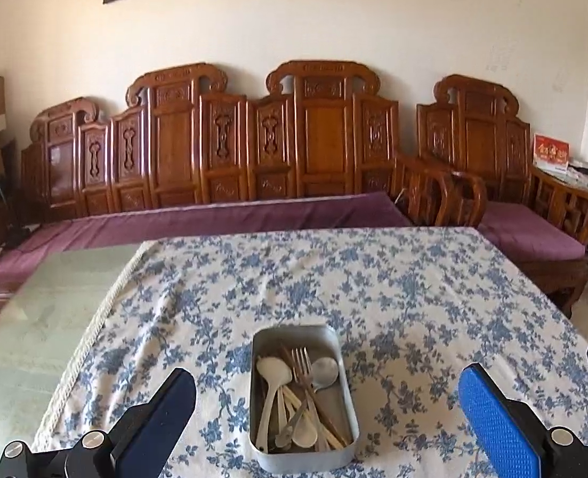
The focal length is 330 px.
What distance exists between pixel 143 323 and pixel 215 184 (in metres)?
1.02

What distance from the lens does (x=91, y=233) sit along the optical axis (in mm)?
1282

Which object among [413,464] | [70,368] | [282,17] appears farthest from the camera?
[282,17]

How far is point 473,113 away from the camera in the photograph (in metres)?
1.42

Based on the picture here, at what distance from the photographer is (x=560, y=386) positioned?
1.187 feet

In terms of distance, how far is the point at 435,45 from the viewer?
4.409ft

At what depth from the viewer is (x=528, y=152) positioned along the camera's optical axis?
1.45 meters

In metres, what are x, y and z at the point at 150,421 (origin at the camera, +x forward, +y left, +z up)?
(0.080, 0.044, -0.052)

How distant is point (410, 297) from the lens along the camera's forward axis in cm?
61.6

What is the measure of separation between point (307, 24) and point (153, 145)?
0.93 metres

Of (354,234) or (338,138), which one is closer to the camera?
(354,234)

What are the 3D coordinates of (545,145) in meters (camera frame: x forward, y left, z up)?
(1.426, -1.409, 0.594)

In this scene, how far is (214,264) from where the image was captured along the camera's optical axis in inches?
29.80

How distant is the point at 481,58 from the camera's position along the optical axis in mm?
1347

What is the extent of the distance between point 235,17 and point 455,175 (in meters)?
1.23

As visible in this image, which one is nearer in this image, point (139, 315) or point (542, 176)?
point (139, 315)

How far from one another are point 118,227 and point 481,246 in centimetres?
139.7

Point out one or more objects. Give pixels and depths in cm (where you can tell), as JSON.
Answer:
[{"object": "bench", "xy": [195, 221], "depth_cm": 130.7}, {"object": "fork", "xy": [302, 365], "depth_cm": 45.1}, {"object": "tablecloth", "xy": [414, 288], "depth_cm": 64.1}, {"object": "grey metal tin", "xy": [347, 440]}]
